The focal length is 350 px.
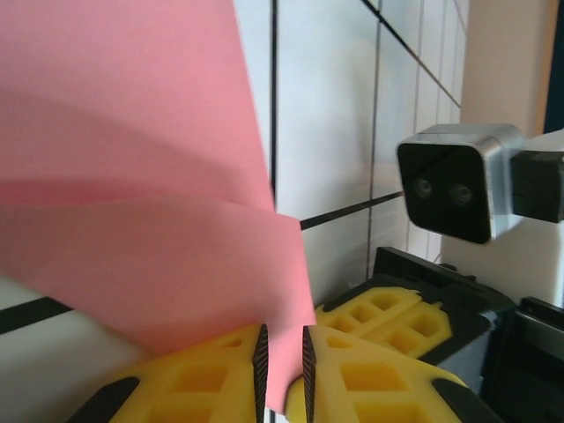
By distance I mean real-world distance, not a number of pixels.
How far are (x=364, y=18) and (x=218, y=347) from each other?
0.162m

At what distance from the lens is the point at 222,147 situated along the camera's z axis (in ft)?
0.302

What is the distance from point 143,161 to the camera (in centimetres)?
7.2

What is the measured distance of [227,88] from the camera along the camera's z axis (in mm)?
92

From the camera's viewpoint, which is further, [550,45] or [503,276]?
[550,45]

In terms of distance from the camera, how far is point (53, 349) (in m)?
0.061

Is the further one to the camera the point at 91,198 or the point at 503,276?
the point at 503,276

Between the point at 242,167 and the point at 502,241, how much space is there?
0.117 m

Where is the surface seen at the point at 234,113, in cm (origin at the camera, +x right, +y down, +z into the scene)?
(-1.2, -2.7, 9.5)

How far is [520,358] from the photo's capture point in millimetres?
130

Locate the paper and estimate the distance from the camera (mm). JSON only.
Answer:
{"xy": [132, 175], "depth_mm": 70}

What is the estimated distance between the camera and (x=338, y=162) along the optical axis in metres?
0.157

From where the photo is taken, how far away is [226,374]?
2.62 inches

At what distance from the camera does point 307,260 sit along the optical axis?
0.458ft

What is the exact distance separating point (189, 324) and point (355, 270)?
0.124 metres

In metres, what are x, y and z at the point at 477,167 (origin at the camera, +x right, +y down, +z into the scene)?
(0.070, -0.016, 0.122)

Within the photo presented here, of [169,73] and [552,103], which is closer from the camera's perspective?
[169,73]

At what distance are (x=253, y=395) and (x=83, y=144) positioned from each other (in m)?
0.058
